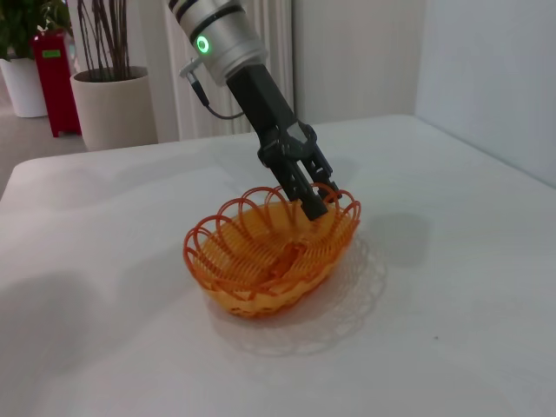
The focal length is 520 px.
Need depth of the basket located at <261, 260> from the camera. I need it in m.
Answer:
Maybe 0.431 m.
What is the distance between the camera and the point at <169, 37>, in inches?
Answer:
The depth is 61.9 in.
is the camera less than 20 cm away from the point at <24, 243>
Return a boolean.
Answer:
False
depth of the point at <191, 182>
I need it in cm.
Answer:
Somewhere near 63.0 cm.
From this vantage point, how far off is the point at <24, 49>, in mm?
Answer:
Around 2925 mm.
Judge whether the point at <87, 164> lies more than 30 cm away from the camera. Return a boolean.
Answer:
True
